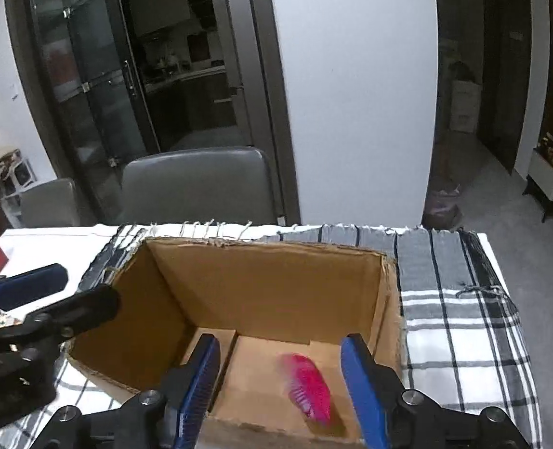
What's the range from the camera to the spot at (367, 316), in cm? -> ~26.3 cm
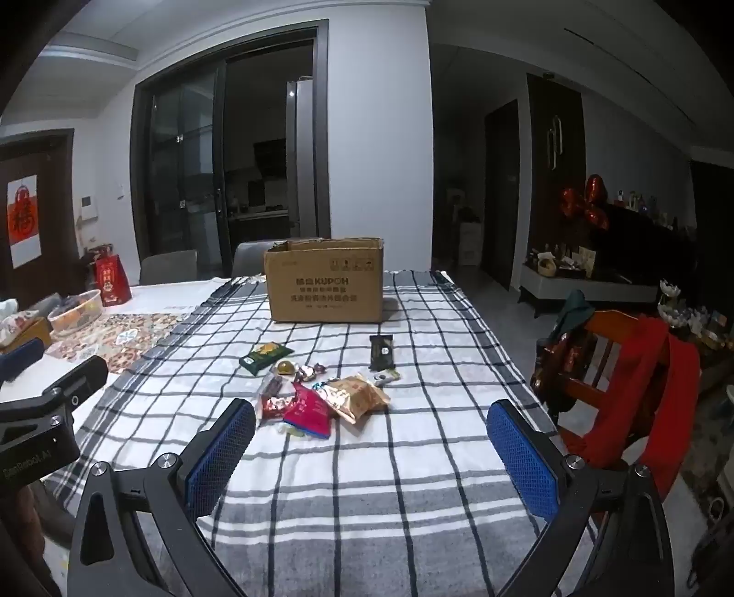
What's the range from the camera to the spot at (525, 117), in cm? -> ~189.3 cm
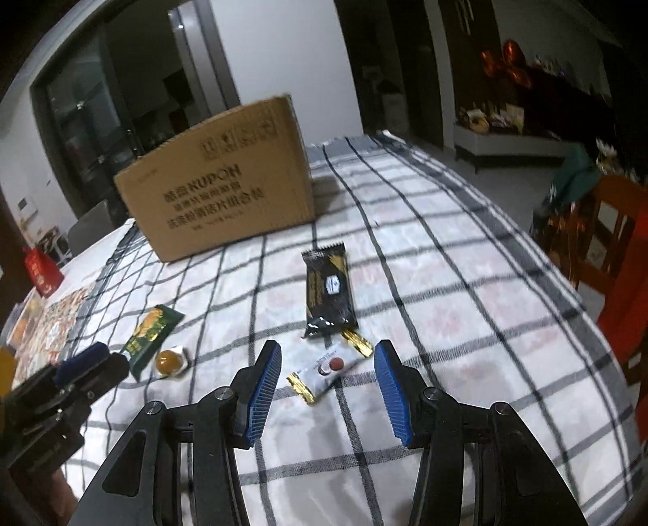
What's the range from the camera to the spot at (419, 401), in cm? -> ~7.3 cm
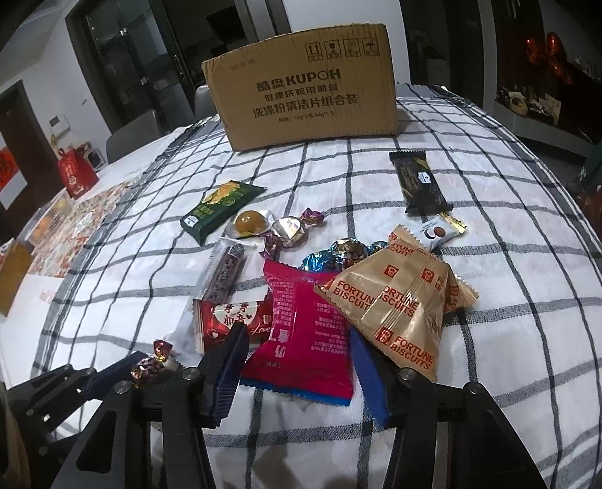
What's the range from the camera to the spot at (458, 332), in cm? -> ~11.3 cm
